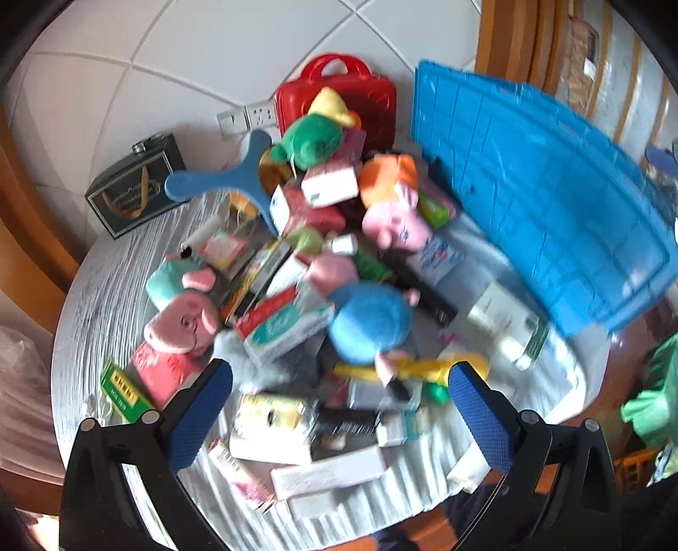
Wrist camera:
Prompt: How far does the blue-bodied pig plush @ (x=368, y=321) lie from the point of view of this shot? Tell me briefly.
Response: Close to 11.7 inches.

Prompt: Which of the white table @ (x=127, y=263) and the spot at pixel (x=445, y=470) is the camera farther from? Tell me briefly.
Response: It's the white table @ (x=127, y=263).

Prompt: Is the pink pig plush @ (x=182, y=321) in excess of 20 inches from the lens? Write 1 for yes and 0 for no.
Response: 0

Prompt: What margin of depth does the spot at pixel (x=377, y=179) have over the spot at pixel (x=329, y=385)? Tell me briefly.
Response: By about 4.8 inches.

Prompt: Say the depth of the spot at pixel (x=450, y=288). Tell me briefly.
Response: Looks like 16.6 inches.

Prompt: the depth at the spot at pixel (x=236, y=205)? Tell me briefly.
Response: About 19.7 inches from the camera.

